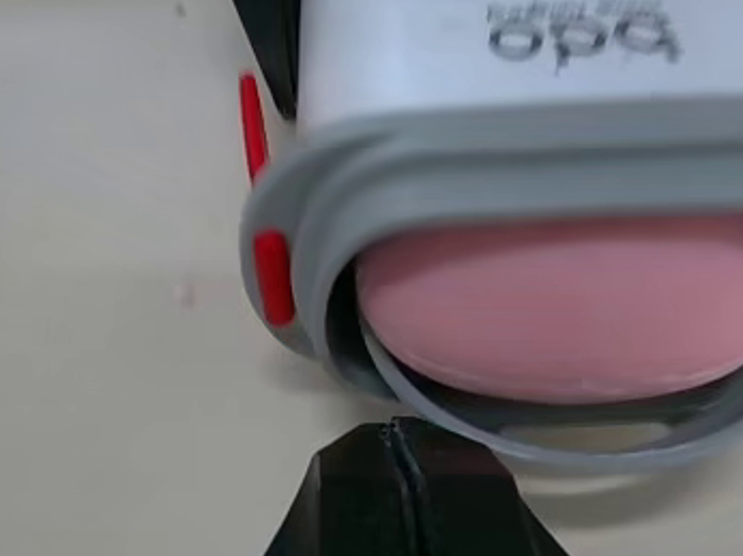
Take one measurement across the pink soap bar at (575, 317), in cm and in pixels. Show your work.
Real size ≈ 1.9 cm
Edges: (571, 222), (580, 402)
Apparent size = √((580 − 571)² + (402 − 222)²) = 180 px
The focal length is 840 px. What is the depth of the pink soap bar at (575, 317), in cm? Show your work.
Distance = focal length × real size ÷ apparent size = 840 × 1.9 ÷ 180 = 8.9 cm
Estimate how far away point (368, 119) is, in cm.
8.6
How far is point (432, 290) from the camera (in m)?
0.089
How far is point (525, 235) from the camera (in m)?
0.087
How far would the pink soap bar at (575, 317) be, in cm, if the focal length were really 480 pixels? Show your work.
Distance = focal length × real size ÷ apparent size = 480 × 1.9 ÷ 180 = 5.1 cm
